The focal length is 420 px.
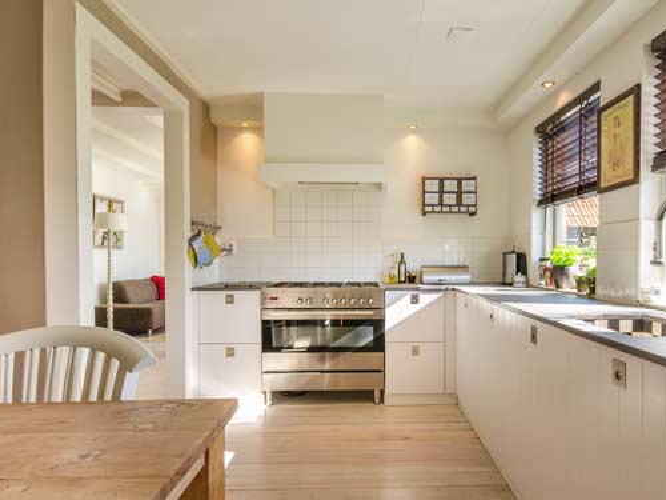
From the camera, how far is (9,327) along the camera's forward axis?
1.99m

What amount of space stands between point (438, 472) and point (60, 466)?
1945 mm

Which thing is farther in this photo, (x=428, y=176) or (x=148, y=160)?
(x=148, y=160)

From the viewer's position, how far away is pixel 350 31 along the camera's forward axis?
7.87ft

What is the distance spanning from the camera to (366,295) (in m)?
3.19

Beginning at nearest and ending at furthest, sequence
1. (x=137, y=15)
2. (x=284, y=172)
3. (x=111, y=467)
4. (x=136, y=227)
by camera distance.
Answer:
(x=111, y=467) → (x=137, y=15) → (x=284, y=172) → (x=136, y=227)

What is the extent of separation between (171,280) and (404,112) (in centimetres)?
229

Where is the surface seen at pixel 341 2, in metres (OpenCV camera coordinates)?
(0.05, -1.25, 2.13)

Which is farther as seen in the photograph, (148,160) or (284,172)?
(148,160)

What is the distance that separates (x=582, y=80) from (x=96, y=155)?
576cm

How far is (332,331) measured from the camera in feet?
10.5

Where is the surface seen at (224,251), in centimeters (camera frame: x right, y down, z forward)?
(-90, 1, 368)

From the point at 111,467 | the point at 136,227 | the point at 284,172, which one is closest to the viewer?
the point at 111,467

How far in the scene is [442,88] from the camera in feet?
10.2

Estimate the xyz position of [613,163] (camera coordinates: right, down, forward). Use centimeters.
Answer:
(153, -47, 217)

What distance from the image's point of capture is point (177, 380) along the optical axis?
3.20 meters

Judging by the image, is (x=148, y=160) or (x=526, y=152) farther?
(x=148, y=160)

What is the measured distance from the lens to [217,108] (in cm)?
361

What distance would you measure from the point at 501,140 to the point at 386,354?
2.16 metres

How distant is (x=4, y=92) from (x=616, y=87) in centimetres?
294

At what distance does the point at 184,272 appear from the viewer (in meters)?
3.15

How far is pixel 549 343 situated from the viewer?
1.57 meters

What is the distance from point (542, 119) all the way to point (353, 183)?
4.94ft
